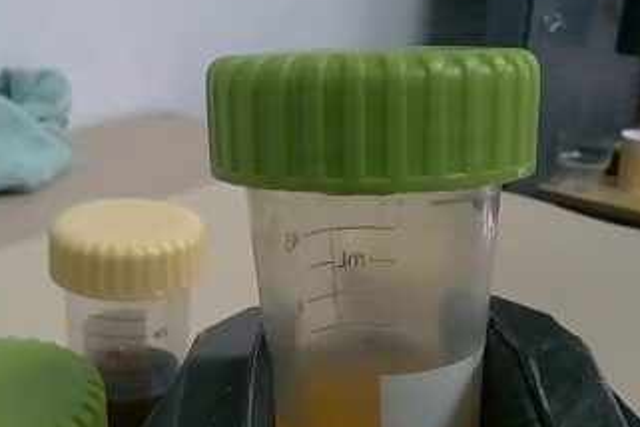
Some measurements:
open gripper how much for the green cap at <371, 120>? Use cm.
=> 1.2 cm
